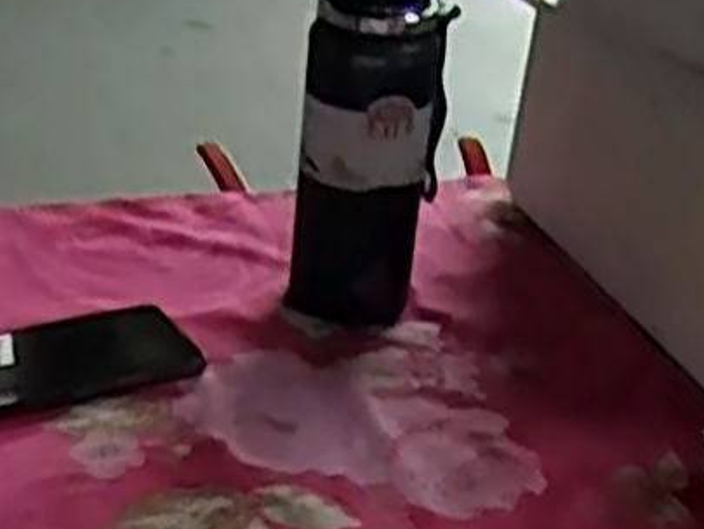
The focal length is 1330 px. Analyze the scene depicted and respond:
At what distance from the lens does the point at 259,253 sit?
0.891 m

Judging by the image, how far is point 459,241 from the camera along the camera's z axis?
3.049ft

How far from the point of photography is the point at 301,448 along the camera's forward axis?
0.708 m

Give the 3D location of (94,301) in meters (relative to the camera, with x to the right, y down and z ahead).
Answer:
(-0.150, 0.022, 0.781)

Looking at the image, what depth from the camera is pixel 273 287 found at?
34.00 inches

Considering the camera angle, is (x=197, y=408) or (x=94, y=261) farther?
(x=94, y=261)

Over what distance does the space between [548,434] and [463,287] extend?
15.6 cm

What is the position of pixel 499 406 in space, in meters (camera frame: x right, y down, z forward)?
(0.086, 0.082, 0.765)

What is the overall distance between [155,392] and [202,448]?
0.197ft

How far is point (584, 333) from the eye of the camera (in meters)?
0.858

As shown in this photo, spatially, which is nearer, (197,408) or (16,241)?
(197,408)

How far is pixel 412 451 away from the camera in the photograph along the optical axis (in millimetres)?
718

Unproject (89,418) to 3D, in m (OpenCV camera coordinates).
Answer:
(-0.140, 0.082, 0.708)

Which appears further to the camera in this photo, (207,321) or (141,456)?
(207,321)

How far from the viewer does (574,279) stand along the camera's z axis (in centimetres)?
92.9

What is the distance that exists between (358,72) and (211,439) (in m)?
0.224

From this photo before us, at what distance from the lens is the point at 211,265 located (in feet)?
2.792

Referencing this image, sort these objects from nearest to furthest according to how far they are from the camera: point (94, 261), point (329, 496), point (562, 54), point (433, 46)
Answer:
point (329, 496) < point (433, 46) < point (94, 261) < point (562, 54)

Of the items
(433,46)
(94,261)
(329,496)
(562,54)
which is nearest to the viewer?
(329,496)

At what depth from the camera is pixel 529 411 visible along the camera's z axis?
76.5 centimetres

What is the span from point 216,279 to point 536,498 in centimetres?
26.0

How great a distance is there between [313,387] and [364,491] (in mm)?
78

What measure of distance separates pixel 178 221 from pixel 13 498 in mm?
281
